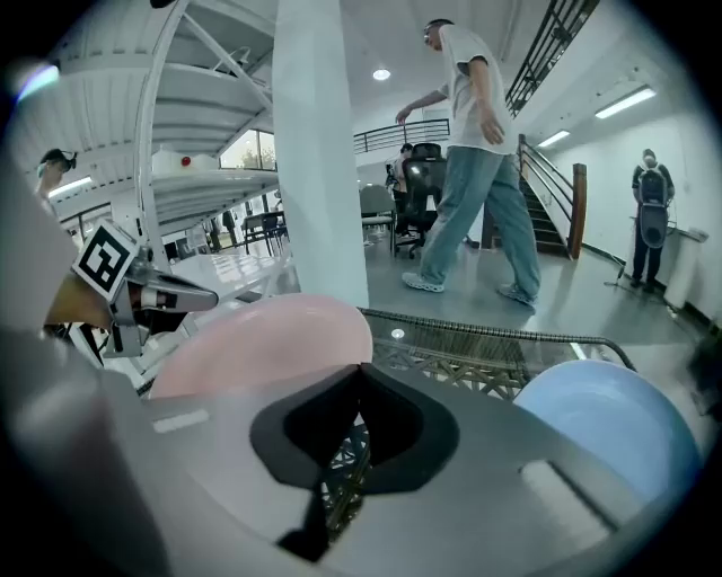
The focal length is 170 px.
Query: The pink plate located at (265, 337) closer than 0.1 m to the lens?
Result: no
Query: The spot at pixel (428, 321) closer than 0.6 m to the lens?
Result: yes
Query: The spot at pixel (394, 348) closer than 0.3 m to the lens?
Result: yes
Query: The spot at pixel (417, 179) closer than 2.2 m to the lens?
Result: yes
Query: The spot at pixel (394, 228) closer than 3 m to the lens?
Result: yes
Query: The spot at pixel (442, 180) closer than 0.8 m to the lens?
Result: no
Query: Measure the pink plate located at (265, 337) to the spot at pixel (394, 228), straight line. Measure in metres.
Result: 1.912
